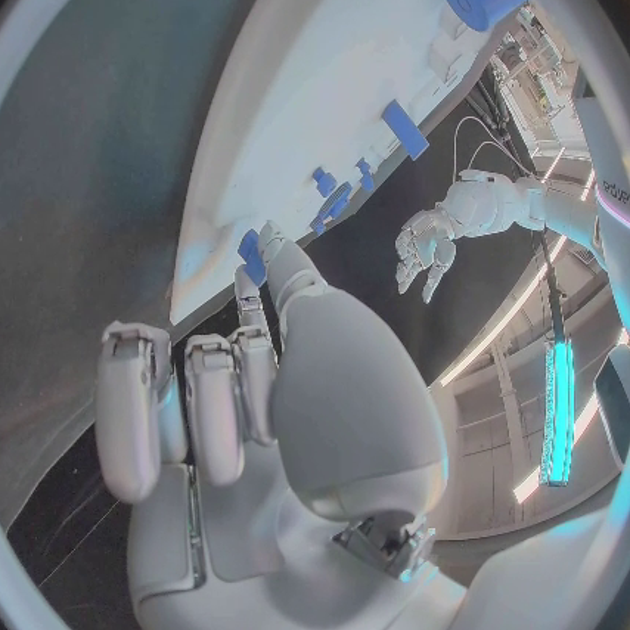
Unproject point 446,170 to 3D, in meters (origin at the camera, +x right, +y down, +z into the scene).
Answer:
(0.571, -0.489, 0.665)

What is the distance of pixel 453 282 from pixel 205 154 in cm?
130.1

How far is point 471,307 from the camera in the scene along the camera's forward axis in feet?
3.481

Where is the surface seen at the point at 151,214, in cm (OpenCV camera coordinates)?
(-6.6, -3.3, 5.9)

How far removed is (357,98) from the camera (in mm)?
75

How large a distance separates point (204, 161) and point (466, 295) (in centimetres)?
139.5

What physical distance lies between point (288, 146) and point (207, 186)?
37 mm

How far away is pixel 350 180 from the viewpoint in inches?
11.38

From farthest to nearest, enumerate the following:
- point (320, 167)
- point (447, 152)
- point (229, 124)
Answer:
point (447, 152)
point (320, 167)
point (229, 124)

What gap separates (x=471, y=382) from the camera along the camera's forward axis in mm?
2398

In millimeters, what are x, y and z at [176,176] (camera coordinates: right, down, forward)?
(-53, -43, 58)

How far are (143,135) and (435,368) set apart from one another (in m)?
1.536

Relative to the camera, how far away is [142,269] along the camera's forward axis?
7.5 centimetres

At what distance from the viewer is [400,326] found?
113.9 cm

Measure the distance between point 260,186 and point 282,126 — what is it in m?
0.028

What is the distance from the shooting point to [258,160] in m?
0.065

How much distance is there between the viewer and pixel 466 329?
3.654 feet

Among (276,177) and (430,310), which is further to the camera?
(430,310)

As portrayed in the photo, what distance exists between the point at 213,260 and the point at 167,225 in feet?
0.200

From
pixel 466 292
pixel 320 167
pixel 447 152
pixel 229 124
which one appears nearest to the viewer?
pixel 229 124

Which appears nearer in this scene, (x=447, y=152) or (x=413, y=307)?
(x=447, y=152)

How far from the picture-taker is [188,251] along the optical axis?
9.4 centimetres

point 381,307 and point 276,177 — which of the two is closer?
point 276,177
